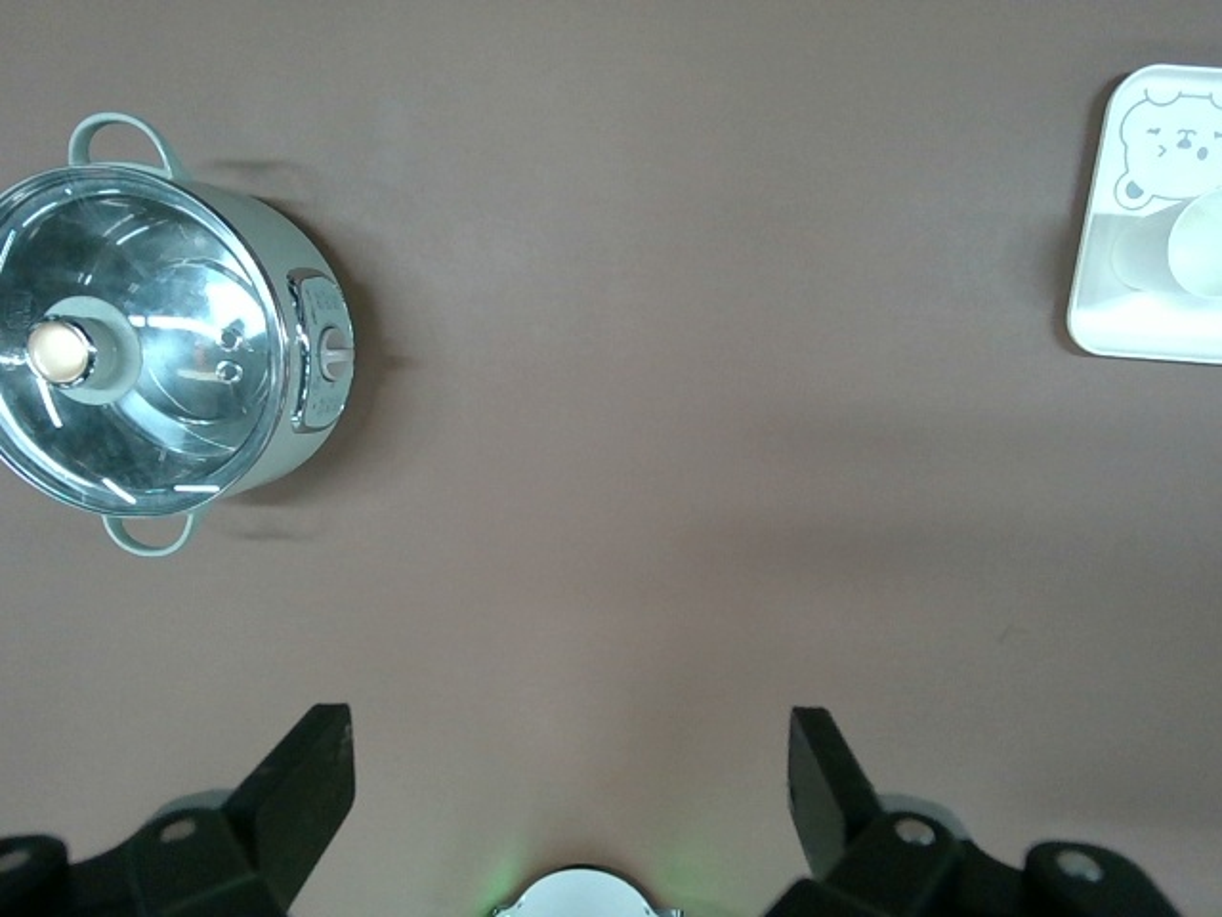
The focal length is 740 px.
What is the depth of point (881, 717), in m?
0.687
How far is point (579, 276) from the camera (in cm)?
62.0
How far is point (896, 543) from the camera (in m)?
0.655
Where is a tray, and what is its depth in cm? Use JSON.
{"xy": [1117, 316], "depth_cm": 60.1}
